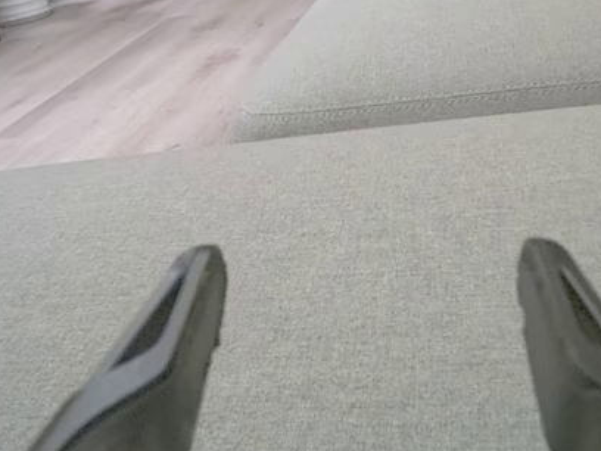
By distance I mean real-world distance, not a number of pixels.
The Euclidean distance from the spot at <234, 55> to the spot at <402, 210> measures 1.91 m.
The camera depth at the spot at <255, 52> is 2.17 m.
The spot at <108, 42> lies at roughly 2.64 m from the camera.
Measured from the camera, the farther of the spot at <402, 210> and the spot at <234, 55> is the spot at <234, 55>.
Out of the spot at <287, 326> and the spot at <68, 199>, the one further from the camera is the spot at <68, 199>.
